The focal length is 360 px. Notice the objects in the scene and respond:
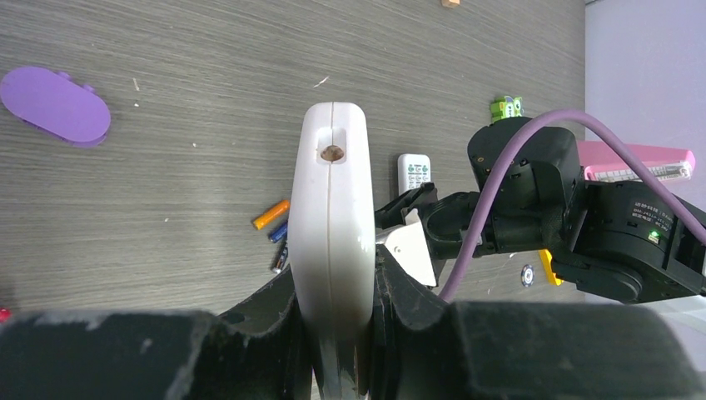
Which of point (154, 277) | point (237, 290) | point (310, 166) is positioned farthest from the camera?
point (237, 290)

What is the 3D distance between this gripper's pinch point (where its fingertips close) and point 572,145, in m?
0.185

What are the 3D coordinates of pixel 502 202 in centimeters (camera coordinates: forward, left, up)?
(27.4, -11.4, -0.1)

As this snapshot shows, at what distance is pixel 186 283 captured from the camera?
1.079 feet

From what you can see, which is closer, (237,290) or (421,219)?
(421,219)

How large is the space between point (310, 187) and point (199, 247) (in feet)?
0.989

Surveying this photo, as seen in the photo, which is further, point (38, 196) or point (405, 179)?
point (405, 179)

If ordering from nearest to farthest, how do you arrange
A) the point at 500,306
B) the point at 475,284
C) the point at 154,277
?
the point at 500,306 → the point at 154,277 → the point at 475,284

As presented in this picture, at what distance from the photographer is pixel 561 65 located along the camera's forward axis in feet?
2.421

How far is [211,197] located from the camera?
1.123 ft

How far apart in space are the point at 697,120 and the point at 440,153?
0.553 m

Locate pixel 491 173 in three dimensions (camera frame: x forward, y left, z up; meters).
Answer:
(0.244, -0.094, 0.018)

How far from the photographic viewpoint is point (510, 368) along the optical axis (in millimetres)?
31

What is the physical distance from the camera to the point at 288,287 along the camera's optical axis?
0.092 meters

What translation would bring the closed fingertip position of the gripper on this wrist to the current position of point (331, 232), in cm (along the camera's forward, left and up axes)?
(-8.5, 0.1, 1.3)

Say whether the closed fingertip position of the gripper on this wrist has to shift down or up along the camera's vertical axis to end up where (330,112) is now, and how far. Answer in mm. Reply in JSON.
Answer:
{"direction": "up", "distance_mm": 40}

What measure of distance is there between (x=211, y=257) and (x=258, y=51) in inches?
8.40

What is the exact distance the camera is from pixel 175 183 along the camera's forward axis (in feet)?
1.064

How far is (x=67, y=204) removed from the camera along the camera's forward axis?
280 millimetres

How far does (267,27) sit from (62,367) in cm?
40.3

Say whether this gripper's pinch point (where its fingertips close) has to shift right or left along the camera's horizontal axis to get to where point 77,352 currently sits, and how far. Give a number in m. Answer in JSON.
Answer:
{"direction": "left", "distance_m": 0.021}

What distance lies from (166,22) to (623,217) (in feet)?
1.330

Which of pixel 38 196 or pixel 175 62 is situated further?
pixel 175 62

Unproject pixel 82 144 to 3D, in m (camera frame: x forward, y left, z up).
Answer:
(0.285, 0.217, 0.045)

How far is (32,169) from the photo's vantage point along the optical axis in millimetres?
268

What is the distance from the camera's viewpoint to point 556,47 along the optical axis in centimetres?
72.7

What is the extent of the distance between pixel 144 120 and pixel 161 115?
0.015 meters
